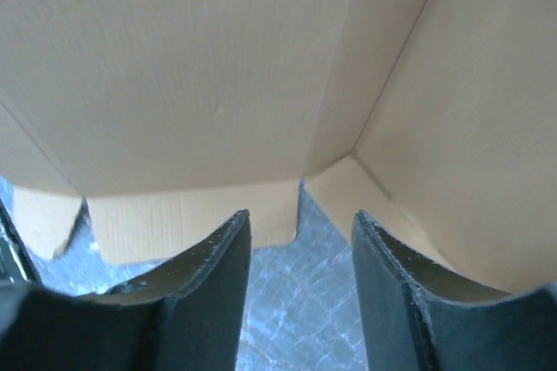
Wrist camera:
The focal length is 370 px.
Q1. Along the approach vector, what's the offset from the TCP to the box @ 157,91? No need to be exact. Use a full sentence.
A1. Counting only the direction the gripper points, the box @ 157,91 is ahead of the jaw tips by 4 inches.

